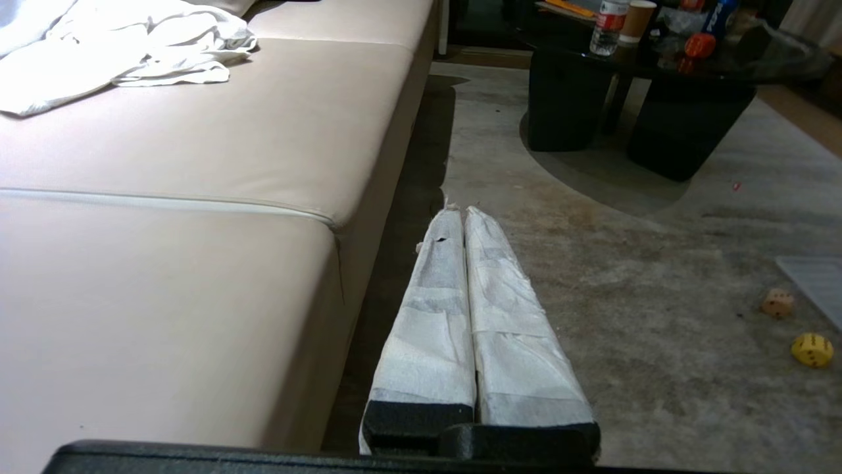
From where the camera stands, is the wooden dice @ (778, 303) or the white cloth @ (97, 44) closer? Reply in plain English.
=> Pretty sure it's the white cloth.
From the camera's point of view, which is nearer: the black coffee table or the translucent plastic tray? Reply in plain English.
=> It looks like the translucent plastic tray is nearer.
